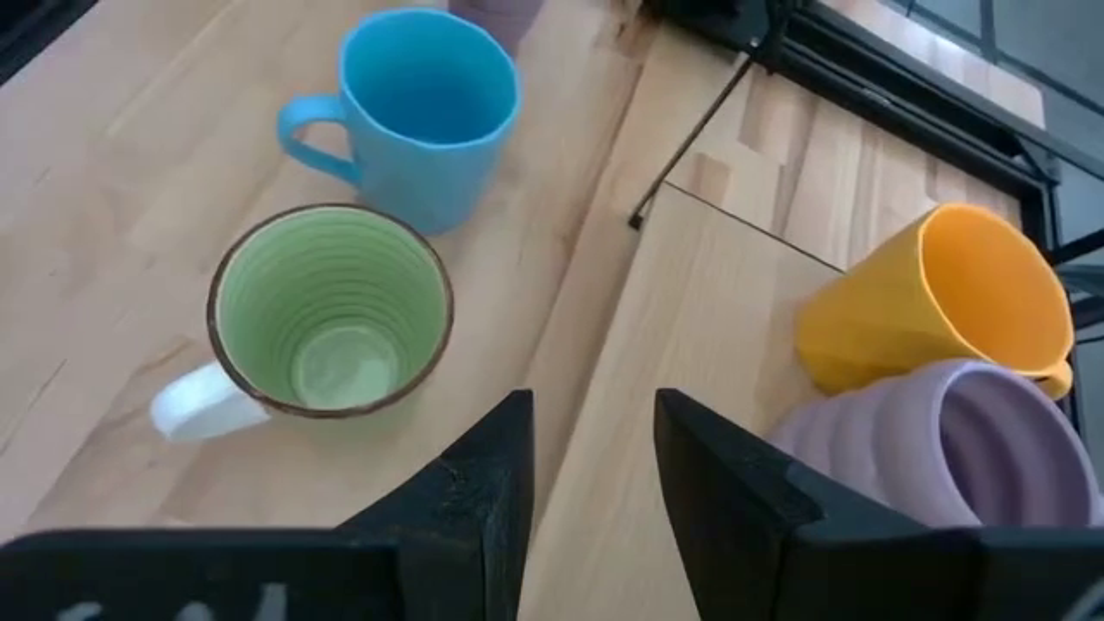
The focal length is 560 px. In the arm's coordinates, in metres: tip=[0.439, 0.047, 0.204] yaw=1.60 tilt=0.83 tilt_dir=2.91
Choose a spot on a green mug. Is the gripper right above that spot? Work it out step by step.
Green mug: pixel (328, 311)
Where the gripper would land: (458, 512)
Error right in the picture ≈ -0.076 m
Error up in the picture ≈ 0.090 m
Picture right, in the arm's axes = (cos(yaw), sin(yaw)) = (cos(1.60), sin(1.60)) = (-0.029, 1.000)
Picture up, in the arm's axes = (-sin(yaw), cos(yaw)) = (-1.000, -0.029)
Move = error right × picture right + error up × picture up = -0.076 × (-0.029, 1.000) + 0.090 × (-1.000, -0.029) = (-0.088, -0.079) m
Target = tip + move = (0.439, 0.047) + (-0.088, -0.079) = (0.351, -0.032) m
Length of the move = √((-0.088)² + (-0.079)²) = 0.118 m
Lined up (within 0.02 m)? 0.118 ≥ 0.02, so no
